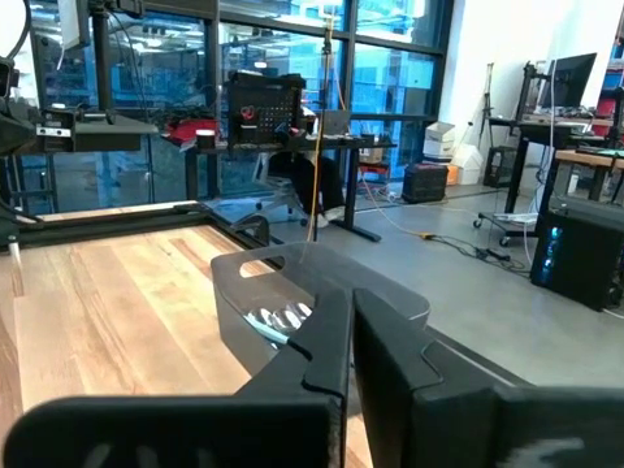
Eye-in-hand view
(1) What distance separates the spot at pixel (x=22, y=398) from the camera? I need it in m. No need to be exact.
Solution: About 0.34 m
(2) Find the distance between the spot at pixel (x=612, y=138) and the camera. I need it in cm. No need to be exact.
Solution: About 283 cm
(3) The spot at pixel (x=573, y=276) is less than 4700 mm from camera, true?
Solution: Yes
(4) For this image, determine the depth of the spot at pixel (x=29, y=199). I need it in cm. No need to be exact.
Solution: About 316 cm
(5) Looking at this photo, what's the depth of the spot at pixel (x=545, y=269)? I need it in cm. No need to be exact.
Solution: About 275 cm
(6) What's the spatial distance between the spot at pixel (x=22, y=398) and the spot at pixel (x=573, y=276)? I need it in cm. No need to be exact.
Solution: About 292 cm
